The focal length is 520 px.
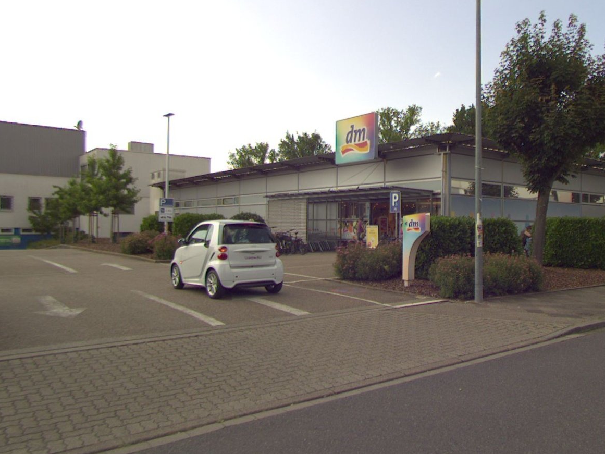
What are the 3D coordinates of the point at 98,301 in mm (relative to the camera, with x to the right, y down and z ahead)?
(-3788, 1344, 10216)

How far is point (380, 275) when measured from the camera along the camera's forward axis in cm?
1308

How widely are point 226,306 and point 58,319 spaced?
2.67 meters

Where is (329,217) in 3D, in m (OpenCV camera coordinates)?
(1.47, -0.49, 27.88)

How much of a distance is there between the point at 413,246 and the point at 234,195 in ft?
86.8

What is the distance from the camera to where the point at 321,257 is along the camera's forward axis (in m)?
21.3

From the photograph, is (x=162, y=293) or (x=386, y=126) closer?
(x=162, y=293)

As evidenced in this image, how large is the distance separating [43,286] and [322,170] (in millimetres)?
17893

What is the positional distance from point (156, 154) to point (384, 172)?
38.6 meters

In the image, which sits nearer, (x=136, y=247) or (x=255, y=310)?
(x=255, y=310)

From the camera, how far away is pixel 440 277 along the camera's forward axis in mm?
10973

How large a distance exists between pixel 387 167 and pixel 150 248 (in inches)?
431

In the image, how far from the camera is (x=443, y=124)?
66123mm

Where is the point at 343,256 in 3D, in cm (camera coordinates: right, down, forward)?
(109, 75, 1368)

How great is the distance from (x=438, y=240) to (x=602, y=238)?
812 centimetres

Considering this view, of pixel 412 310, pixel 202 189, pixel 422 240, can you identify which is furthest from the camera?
pixel 202 189

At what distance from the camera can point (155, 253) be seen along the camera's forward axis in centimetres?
2123

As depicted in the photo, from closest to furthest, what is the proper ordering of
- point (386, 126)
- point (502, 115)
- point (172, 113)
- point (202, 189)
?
point (502, 115) → point (172, 113) → point (202, 189) → point (386, 126)

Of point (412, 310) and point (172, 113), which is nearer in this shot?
point (412, 310)

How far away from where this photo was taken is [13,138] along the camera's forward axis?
56796mm

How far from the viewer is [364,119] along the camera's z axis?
22.6 m

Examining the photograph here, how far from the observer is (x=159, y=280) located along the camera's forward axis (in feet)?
45.8

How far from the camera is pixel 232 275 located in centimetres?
1039
